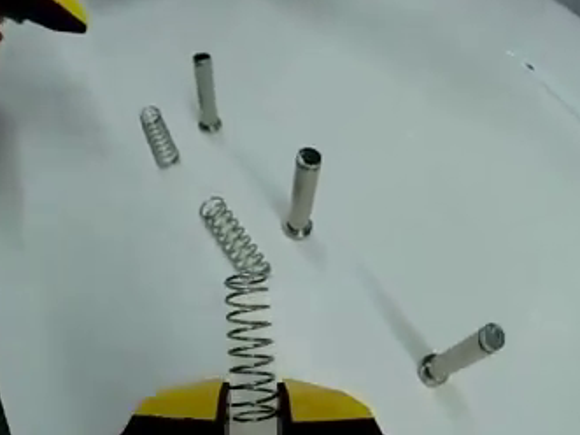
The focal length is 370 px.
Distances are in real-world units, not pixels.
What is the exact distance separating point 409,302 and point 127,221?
0.17 metres

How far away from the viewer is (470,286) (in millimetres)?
198

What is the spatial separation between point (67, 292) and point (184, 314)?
7.1 centimetres

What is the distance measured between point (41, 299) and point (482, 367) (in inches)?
9.74

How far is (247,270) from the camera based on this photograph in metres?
0.19

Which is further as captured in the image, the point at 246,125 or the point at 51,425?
the point at 246,125

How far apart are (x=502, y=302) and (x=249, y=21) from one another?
1.148 ft

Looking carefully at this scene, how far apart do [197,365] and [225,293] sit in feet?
0.13

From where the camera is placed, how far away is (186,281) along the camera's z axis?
0.615 feet

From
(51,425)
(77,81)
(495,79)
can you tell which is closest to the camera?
(51,425)

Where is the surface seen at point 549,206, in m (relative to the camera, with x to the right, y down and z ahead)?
(0.206, -0.009, 0.241)

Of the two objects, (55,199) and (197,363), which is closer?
(197,363)

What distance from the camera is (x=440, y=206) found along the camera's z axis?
230 millimetres

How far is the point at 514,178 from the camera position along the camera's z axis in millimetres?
253

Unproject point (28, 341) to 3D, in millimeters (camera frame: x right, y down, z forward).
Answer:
(-140, 68, 157)

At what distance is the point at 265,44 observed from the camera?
329 millimetres

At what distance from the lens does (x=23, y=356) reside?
152 mm

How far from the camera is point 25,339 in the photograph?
6.20 inches

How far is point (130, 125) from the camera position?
0.835ft

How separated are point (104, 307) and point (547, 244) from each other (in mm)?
289

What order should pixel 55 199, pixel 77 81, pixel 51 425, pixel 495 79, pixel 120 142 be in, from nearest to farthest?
1. pixel 51 425
2. pixel 55 199
3. pixel 120 142
4. pixel 77 81
5. pixel 495 79

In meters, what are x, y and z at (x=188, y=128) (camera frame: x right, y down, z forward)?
(-0.072, -0.064, 0.254)
